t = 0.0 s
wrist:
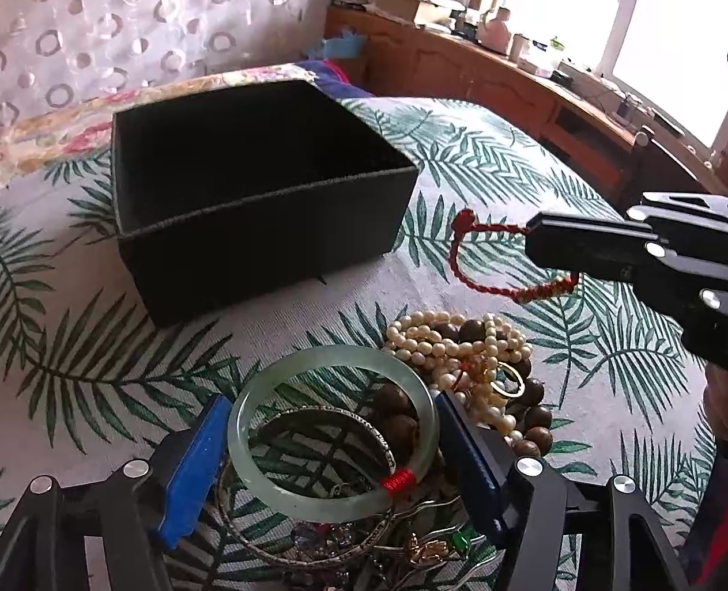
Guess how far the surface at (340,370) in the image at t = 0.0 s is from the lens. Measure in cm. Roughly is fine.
15 cm
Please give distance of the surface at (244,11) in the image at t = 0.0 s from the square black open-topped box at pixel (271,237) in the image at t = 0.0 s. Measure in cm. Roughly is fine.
208 cm
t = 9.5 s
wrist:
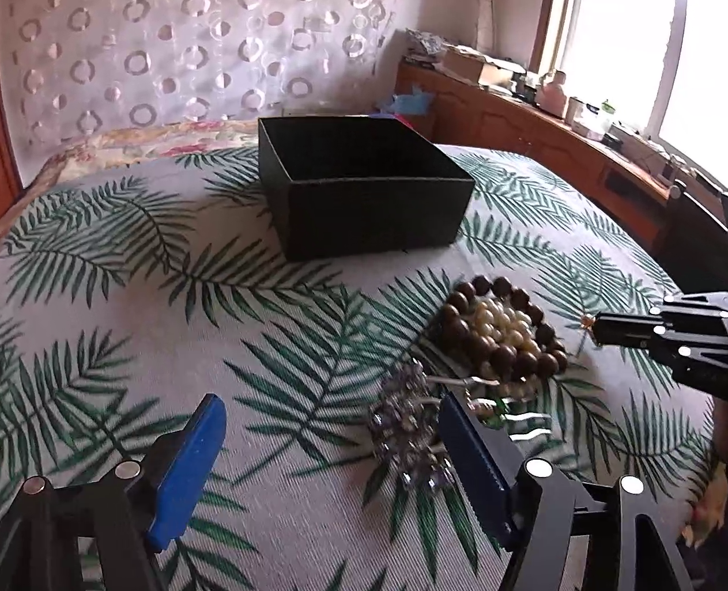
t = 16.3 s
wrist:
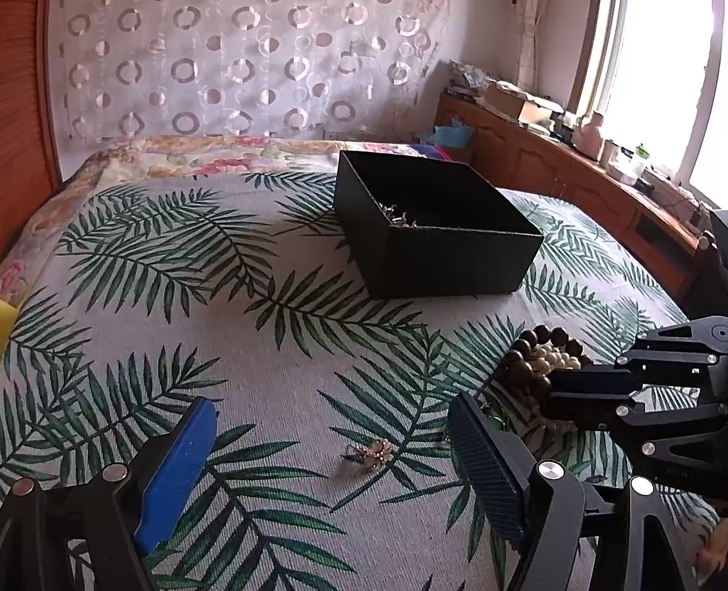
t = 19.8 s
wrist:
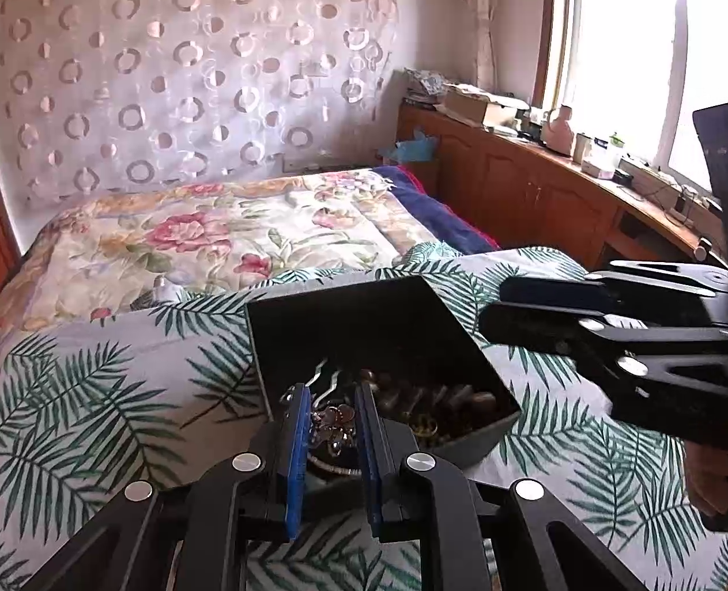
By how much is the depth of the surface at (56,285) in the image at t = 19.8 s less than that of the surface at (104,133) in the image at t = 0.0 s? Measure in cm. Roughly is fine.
11 cm
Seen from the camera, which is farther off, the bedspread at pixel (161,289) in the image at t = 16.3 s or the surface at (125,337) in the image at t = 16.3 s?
The bedspread at pixel (161,289) in the image at t = 16.3 s
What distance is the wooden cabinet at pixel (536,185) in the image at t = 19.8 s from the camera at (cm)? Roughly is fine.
136 cm
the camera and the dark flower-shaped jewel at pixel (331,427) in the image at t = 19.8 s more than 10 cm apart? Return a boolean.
True
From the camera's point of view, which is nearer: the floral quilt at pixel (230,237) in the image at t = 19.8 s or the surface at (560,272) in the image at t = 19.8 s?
The surface at (560,272) in the image at t = 19.8 s
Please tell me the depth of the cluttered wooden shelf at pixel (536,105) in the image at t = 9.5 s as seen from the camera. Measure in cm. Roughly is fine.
150 cm
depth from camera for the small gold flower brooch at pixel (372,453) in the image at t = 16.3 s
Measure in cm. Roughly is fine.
15 cm
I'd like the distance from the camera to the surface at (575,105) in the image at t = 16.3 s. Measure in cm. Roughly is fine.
157 cm
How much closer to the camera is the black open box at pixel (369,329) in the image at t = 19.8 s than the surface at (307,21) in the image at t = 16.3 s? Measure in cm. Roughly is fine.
127 cm
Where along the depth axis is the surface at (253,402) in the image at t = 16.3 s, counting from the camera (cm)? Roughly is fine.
16 cm
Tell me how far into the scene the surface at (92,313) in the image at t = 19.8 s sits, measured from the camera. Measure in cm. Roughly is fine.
61 cm
